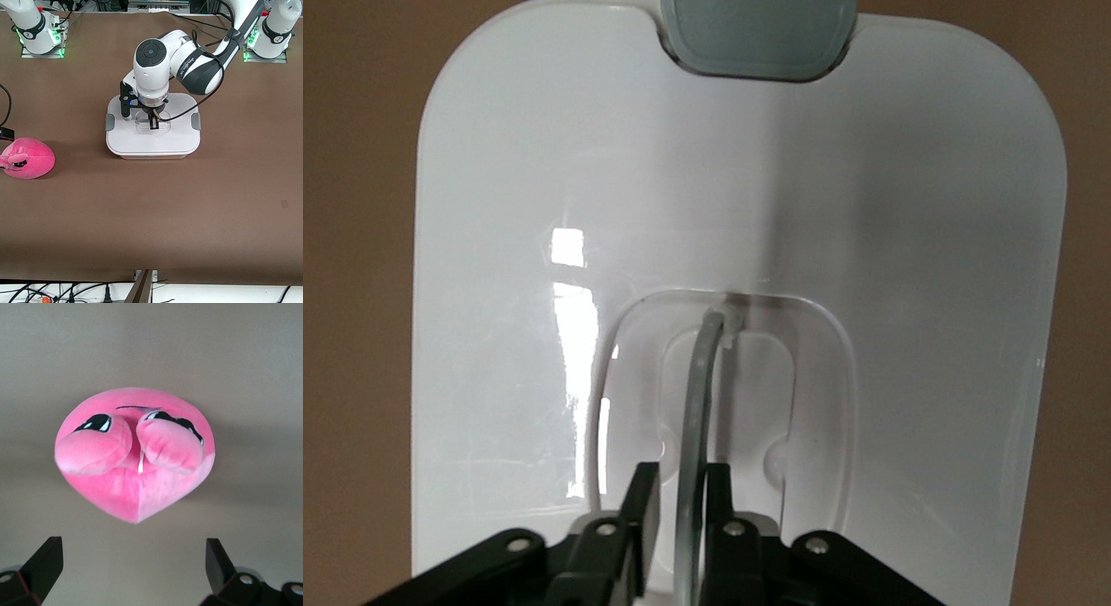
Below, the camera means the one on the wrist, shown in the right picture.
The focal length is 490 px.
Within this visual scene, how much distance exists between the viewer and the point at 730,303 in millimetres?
182

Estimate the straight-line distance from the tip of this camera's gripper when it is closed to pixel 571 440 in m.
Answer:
0.05

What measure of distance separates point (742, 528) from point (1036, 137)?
0.17m

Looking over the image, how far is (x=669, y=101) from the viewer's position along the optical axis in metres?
0.17

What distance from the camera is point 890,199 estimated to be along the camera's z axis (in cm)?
17.7

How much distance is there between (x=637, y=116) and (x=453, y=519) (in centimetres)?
17.0

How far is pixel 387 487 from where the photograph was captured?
0.31 meters

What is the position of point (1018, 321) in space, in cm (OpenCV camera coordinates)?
(11.5, 0.5, 18.1)

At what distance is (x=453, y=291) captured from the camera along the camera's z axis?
0.593 ft

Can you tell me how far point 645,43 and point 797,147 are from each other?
6.5 cm

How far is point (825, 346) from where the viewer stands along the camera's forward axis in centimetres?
18.2

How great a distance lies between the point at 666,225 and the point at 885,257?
0.264 ft

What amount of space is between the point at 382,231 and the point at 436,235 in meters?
0.12

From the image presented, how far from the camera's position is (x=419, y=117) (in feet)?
0.82

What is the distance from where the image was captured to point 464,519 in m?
0.19

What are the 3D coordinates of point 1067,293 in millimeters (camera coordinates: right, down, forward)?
(193, -8, 262)

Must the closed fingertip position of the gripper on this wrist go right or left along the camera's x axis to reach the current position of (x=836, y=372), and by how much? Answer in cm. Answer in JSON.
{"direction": "right", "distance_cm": 5.7}

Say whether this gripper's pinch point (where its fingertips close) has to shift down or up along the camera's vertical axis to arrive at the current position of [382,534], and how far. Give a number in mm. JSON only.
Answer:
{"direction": "down", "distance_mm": 88}

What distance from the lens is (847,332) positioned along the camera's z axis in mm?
182

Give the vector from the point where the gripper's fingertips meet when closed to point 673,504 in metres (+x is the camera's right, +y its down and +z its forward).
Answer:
(-0.004, 0.015, 0.027)

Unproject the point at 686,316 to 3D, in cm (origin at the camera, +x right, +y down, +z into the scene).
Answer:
(-0.9, 0.3, 18.2)

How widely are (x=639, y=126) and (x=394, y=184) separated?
168 mm
